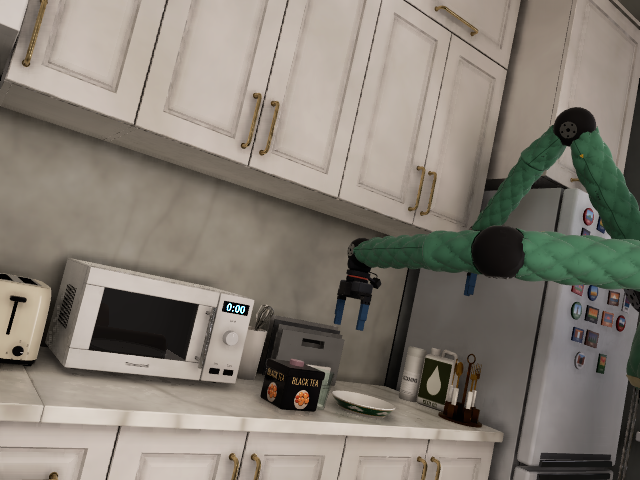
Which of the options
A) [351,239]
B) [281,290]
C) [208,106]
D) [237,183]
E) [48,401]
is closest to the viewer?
[48,401]

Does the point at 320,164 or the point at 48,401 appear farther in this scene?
the point at 320,164

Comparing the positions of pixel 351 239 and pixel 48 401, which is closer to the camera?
pixel 48 401

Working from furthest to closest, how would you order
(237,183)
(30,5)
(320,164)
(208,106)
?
(237,183), (320,164), (208,106), (30,5)

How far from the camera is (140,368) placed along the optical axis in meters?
1.415

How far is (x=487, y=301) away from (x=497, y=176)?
491mm

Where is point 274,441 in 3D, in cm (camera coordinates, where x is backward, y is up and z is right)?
(-135.5, -50.2, -11.3)

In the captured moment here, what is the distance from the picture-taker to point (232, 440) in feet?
4.227

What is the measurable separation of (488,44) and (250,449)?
171.0 centimetres

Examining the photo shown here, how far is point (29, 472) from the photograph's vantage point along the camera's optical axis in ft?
3.430

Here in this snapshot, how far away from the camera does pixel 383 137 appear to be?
1832 mm

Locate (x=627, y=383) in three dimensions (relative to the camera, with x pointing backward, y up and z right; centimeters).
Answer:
(-211.3, -55.8, 119.5)

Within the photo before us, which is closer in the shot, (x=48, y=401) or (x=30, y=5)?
(x=48, y=401)

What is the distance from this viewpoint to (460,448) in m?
1.754

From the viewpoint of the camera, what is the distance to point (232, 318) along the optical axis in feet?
5.114

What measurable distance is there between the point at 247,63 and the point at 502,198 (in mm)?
939

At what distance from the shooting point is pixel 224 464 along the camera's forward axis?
1279mm

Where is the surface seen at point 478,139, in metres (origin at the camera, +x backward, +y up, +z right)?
(-2.106, 0.389, 0.614)

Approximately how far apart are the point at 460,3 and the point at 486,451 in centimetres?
160.1

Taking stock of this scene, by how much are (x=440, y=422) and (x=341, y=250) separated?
747mm

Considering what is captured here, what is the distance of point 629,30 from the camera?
225.0 centimetres

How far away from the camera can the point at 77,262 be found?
1.470 metres

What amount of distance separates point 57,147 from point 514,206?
1450 millimetres
